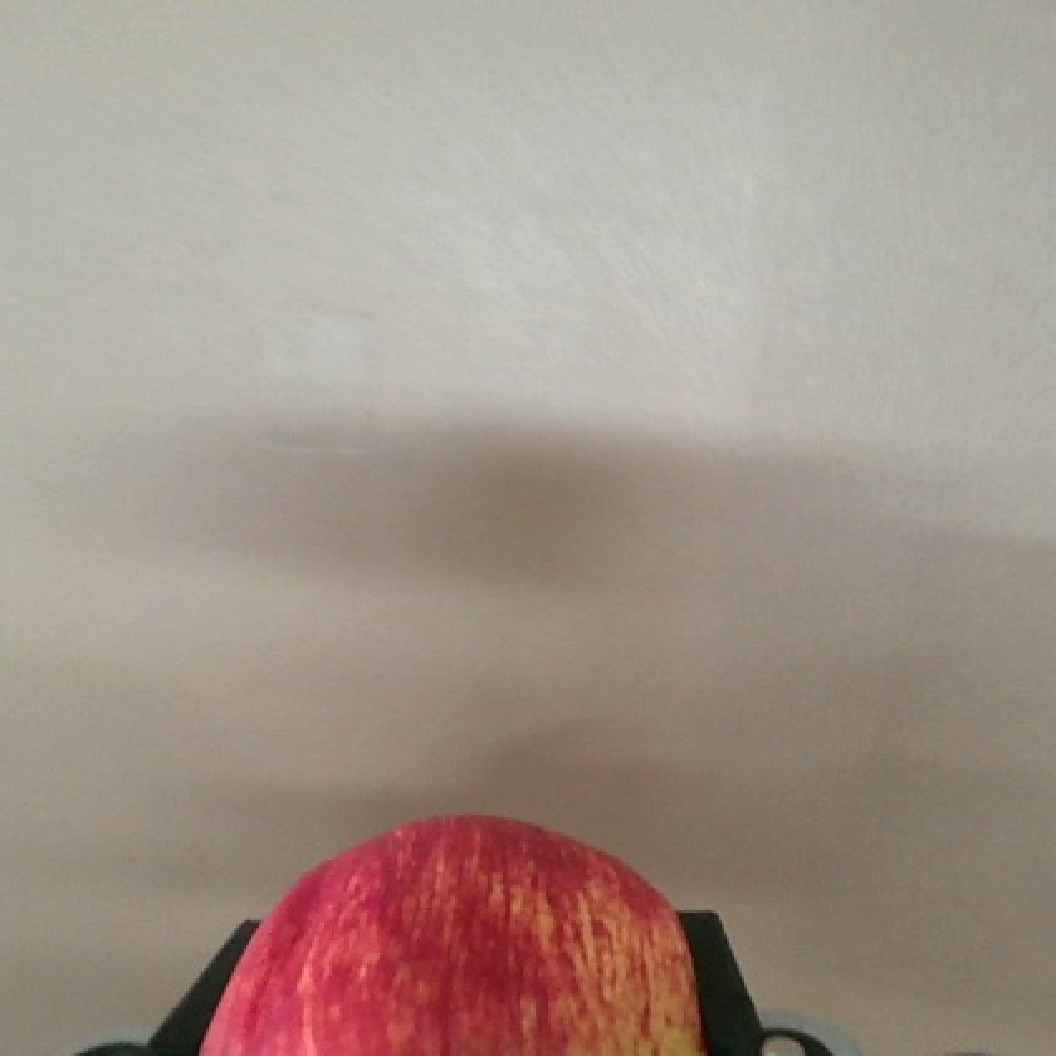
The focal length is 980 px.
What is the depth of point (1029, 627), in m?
0.223
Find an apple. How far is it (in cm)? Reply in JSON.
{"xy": [463, 1006], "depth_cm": 10.4}
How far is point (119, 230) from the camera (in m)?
0.205
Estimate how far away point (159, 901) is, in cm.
24.3
